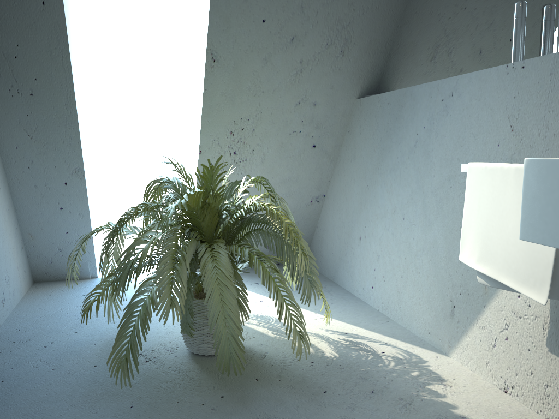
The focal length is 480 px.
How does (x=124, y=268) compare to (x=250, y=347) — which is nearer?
(x=124, y=268)

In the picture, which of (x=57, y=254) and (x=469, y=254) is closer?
(x=469, y=254)

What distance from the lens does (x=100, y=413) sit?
1696mm

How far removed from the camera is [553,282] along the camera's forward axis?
54.9 inches

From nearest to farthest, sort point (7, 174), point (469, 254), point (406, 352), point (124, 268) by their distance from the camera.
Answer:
point (469, 254)
point (124, 268)
point (406, 352)
point (7, 174)

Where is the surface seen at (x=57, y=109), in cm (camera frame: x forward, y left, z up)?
(256, 117, 53)

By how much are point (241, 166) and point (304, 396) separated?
1662 mm

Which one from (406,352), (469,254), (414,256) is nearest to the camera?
(469,254)

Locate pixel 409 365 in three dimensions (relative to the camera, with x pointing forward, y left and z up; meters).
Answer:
(2.07, -0.55, -0.67)

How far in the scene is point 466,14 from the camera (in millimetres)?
2147

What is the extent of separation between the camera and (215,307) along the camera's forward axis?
1.77 metres

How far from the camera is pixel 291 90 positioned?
281cm

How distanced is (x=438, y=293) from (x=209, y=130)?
1.57 metres

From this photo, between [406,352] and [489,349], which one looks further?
[406,352]

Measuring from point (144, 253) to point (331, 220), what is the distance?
1.79 meters

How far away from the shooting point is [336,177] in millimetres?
3294

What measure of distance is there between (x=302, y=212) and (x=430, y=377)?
1.77 meters

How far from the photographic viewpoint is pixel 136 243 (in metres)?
1.89

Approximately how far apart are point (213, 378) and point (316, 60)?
5.78ft

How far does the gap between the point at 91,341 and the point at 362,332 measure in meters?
1.33

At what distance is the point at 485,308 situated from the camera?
6.32 ft

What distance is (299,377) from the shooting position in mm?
1964

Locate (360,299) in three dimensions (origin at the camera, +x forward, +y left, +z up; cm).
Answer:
(300, -50, -56)
